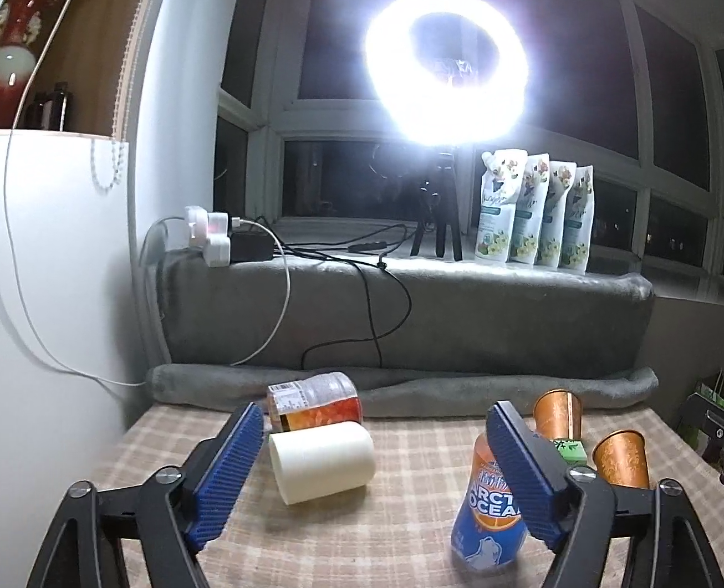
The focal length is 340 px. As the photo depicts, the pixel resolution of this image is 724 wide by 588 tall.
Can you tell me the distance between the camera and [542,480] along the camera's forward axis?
0.07 m

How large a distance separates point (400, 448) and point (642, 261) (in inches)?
59.50

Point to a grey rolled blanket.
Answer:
(438, 384)

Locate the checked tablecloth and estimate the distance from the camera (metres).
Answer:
[360,545], 0.248 metres

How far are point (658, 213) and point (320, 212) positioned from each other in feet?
5.11

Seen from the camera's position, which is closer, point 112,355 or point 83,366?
point 83,366

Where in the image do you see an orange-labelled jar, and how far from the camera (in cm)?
[313, 403], 35.5 cm

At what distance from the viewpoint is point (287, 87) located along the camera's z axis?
104.0 centimetres

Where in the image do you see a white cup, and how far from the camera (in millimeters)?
(321, 461), 284 millimeters

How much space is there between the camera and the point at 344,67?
1.04 metres

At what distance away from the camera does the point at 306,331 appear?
18.49 inches

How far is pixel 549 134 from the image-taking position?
3.532 ft

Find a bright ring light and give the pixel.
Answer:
(446, 65)

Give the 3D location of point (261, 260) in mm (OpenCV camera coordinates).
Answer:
(-139, -47, 460)

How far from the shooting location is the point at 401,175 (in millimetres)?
1188

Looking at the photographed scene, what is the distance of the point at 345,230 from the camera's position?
1198mm

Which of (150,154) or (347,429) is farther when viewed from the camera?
(150,154)

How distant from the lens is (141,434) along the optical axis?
357 mm

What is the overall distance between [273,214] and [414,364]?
89.2cm

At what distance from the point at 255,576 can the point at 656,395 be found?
781 millimetres

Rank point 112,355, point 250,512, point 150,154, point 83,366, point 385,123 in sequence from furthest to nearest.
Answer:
1. point 385,123
2. point 150,154
3. point 112,355
4. point 83,366
5. point 250,512

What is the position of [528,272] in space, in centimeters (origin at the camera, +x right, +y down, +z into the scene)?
(24.9, -3.5, 46.8)
